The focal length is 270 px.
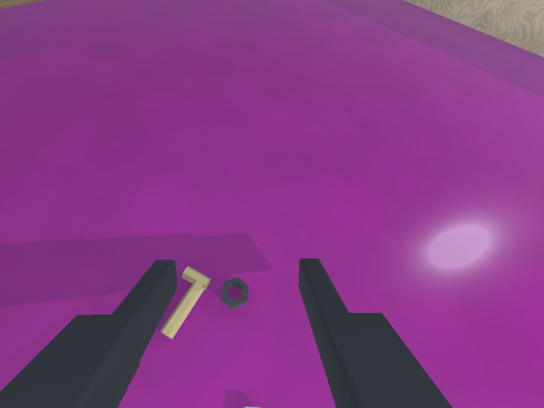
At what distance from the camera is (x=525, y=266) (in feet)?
0.78

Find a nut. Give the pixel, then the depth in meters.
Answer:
(238, 285), 0.172 meters

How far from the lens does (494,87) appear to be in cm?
42.6

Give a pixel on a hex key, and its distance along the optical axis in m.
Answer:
(186, 301), 0.157 m

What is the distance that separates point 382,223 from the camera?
23.2 cm

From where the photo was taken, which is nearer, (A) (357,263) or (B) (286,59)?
(A) (357,263)

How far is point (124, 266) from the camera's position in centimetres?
16.8

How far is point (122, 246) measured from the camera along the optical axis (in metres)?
0.17

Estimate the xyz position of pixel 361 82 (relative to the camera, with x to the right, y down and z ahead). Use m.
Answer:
(0.117, -0.161, 0.364)

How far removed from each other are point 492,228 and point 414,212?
7.3cm

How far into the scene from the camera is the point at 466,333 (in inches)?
7.55

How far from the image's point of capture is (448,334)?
189mm

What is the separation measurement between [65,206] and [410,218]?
276 mm

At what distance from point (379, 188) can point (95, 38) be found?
0.37 metres

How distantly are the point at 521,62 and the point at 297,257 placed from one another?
23.48 inches

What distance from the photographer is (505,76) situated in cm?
45.9

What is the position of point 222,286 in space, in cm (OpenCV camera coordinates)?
(-3.4, 5.5, 17.4)

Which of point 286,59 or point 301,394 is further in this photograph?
point 286,59
